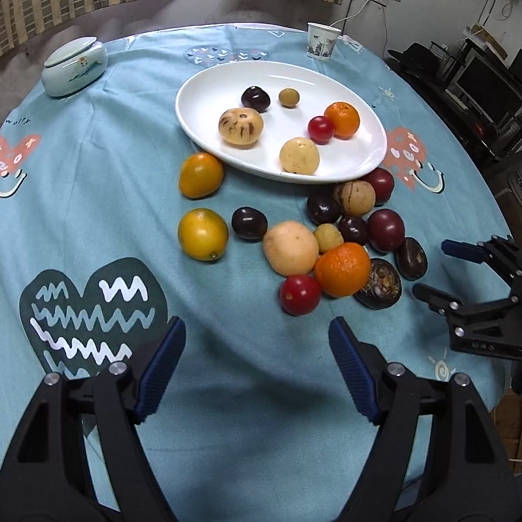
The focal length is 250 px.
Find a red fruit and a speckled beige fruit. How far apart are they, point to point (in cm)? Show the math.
Red fruit: pixel (299, 294), depth ~ 17.0 cm
Speckled beige fruit: pixel (290, 247), depth ~ 18.1 cm
Difference across the image ~ 3.4 cm
Depth difference = 18.1 - 17.0 = 1.1 cm
Straight-line distance = sqrt(difference across the image**2 + depth difference**2) = sqrt(3.4**2 + 1.1**2) = 3.6 cm
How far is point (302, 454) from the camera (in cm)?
13.9
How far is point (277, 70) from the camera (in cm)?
29.7
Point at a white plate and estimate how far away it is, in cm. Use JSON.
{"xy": [212, 91], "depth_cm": 27.0}
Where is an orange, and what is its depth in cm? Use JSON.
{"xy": [341, 270], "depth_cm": 16.8}
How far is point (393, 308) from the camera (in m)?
0.200
